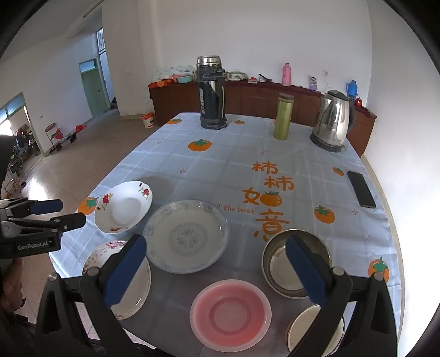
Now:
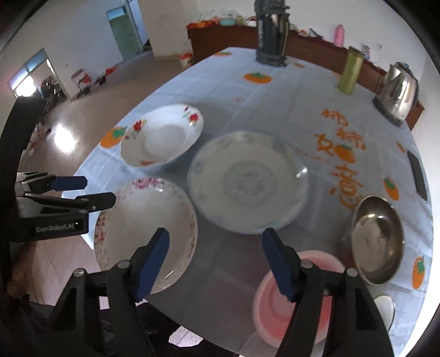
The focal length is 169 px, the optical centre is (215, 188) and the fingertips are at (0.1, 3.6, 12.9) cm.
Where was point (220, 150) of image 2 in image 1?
[165, 216]
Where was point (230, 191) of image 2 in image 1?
[173, 246]
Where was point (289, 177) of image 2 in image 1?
[216, 230]
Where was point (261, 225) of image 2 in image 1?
[196, 266]
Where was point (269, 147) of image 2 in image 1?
[200, 210]
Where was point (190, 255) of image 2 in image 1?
[148, 291]
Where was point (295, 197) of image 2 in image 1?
[219, 244]
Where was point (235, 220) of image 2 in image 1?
[177, 266]
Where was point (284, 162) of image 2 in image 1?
[212, 219]
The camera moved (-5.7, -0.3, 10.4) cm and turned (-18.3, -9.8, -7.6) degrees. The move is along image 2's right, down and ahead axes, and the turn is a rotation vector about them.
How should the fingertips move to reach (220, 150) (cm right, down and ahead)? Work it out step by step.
In image 1: (165, 216)
Lens distortion: too large to triangulate
Depth by eye ≈ 27.6 cm
Right of the camera = (x - centre x) * depth / focal length = (220 - 215) * 27.6 / 169 = 0.8 cm
Down from the camera = (y - centre y) * depth / focal length = (150 - 188) * 27.6 / 169 = -6.2 cm
Offset = (right, down, depth) - fingertips = (0.8, -6.2, 27.6) - (0.1, 3.6, 12.9) = (0.7, -9.8, 14.7) cm
Is that point where the fingertips would close? no
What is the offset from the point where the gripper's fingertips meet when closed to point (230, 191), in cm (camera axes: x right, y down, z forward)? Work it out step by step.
In image 1: (173, 246)
Lens distortion: too large to triangulate
Depth by eye ≈ 24.9 cm
Right of the camera ≈ 2.2 cm
Down from the camera ≈ 0.6 cm
Offset = (right, down, depth) - fingertips = (2.2, 0.6, 24.9) - (0.1, 3.6, 12.9) = (2.1, -3.0, 12.0) cm
Is that point where the fingertips would close? no
